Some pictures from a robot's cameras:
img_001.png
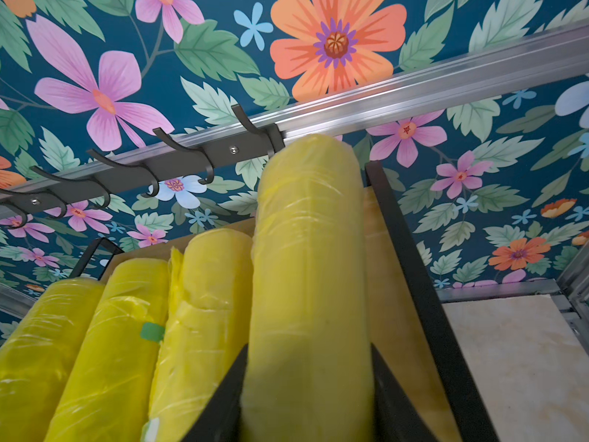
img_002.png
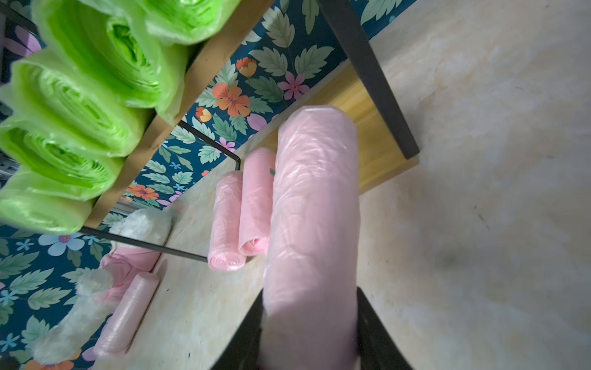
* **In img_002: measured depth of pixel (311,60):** 38.6cm.
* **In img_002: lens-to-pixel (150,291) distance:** 43.8cm.
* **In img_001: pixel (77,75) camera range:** 25.1cm.
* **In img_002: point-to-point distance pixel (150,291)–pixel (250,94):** 44.3cm.
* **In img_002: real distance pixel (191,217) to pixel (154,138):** 42.4cm.
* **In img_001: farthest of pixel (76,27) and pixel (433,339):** Pixel (76,27).
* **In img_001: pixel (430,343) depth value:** 11.5cm.
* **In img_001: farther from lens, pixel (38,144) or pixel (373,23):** Pixel (38,144).
